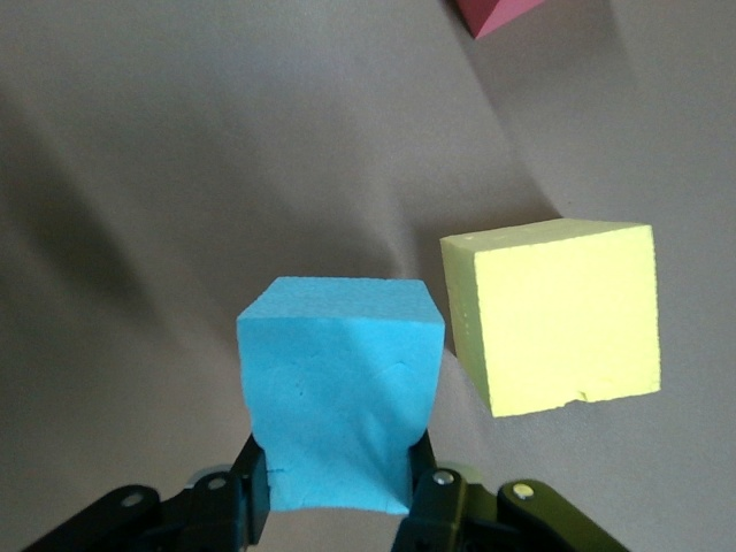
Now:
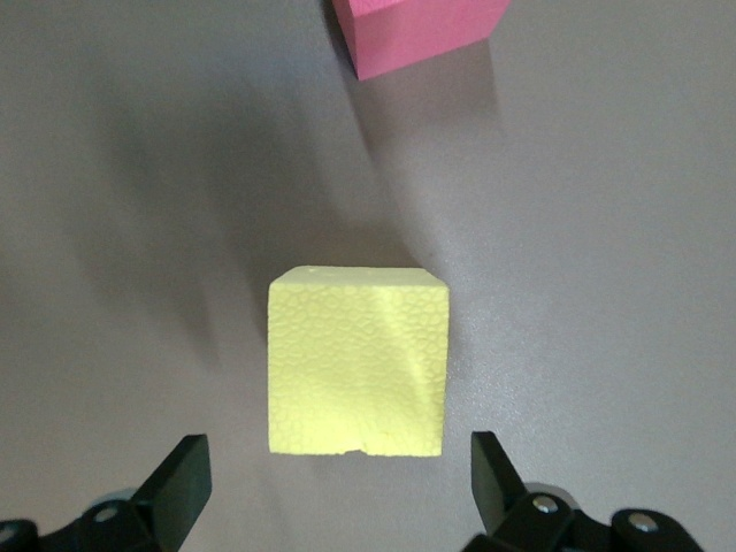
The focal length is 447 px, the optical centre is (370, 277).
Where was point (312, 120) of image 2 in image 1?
[432, 88]
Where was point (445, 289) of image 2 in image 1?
[646, 226]
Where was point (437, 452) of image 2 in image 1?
[656, 387]
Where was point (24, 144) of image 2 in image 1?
[151, 166]
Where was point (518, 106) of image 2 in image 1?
[639, 35]
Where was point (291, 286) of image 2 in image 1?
[494, 251]
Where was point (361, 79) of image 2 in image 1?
[477, 38]
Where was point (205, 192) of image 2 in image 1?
[336, 181]
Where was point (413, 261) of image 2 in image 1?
[553, 212]
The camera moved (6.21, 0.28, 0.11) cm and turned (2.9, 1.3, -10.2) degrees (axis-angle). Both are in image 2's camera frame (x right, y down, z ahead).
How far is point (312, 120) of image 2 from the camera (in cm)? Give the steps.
Same point in image 1: (432, 88)
Lens distortion: small
Without the rotation = (432, 88) rotated by (-2.9, -1.3, 10.2) degrees = (450, 127)
Parallax in x = 450 - 312 = 138 px
Pixels from centre = 450 - 370 = 80 px
Depth = (focal length * move right - pixels from centre * move ahead) / parallax = (447 * 6.21 - 80 * 0.11) / 138 = (2775.87 - 8.8) / 138 = 2767.07 / 138 = 20.1 cm
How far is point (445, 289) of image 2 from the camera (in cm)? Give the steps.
Same point in image 1: (646, 226)
Lens distortion: small
Without the rotation = (646, 226) rotated by (-2.9, -1.3, 10.2) degrees = (634, 297)
Parallax in x = 634 - 445 = 189 px
Pixels from centre = 634 - 370 = 264 px
Depth = (focal length * move right - pixels from centre * move ahead) / parallax = (447 * 6.21 - 264 * 0.11) / 189 = (2775.87 - 29.04) / 189 = 2746.83 / 189 = 14.5 cm
